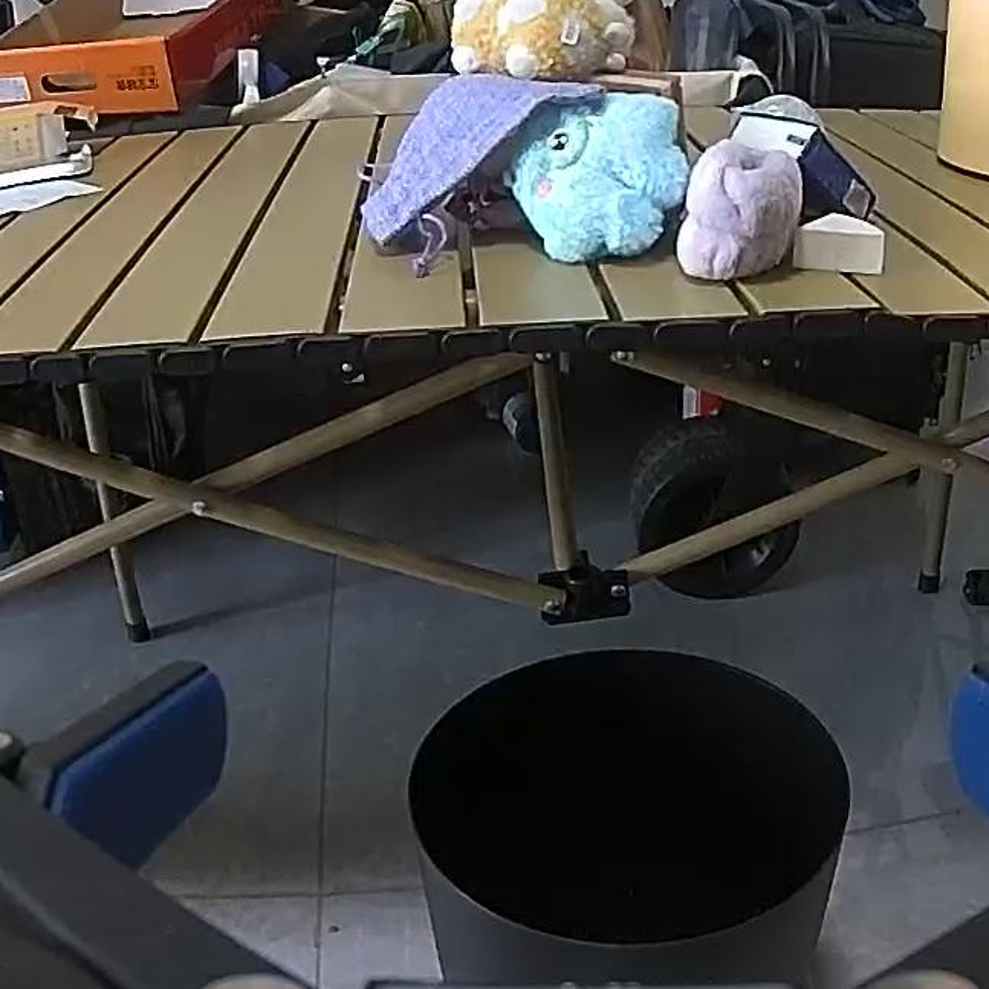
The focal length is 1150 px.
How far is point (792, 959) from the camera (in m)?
0.49
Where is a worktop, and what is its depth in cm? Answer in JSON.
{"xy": [234, 274], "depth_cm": 55.4}
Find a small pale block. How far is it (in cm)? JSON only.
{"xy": [835, 245], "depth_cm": 54.1}
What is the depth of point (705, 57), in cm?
109.9
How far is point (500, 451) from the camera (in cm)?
146.3
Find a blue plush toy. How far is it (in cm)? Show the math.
Position in the image: (599, 175)
Endpoints: (587, 98), (607, 259)
Apparent size = sqrt((607 - 587)^2 + (259 - 98)^2) = 162 px
Real size: about 8.1 cm
Depth = focal length * real size / apparent size = 1150 * 8.1 / 162 = 57.5 cm
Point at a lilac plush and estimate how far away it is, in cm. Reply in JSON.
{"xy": [736, 204], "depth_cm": 50.1}
